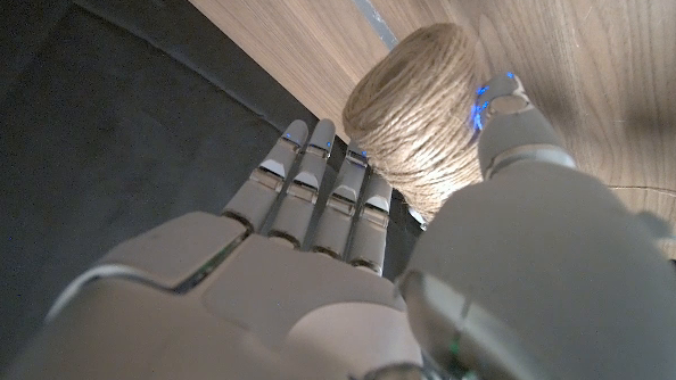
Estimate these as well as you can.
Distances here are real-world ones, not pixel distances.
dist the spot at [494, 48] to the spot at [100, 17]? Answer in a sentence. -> The 3D distance between the spot at [494, 48] and the spot at [100, 17] comes to 50.9 cm.
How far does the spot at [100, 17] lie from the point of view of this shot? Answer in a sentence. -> The range from the camera to the spot at [100, 17] is 35.6 cm.
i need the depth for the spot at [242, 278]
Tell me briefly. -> The depth at the spot at [242, 278] is 6.3 cm.
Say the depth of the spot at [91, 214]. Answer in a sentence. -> Measured from the camera, the spot at [91, 214] is 35.5 cm away.
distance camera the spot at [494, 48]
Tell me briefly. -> The depth at the spot at [494, 48] is 26.8 cm.
